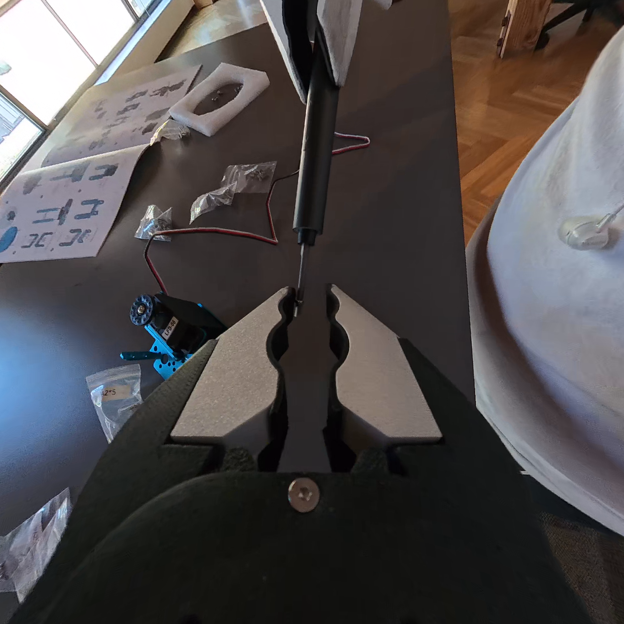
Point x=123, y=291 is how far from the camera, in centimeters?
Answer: I'd say 27.1 centimeters.
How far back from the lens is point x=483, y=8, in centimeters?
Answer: It's about 207.6 centimeters away.
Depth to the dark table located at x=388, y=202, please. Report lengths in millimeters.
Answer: It's 221 millimeters away.
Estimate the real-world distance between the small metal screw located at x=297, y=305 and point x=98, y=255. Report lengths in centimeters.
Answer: I'd say 30.6 centimeters.
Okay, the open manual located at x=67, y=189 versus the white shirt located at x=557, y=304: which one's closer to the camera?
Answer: It looks like the white shirt is nearer.
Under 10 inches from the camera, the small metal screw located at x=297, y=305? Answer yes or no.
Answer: Yes.
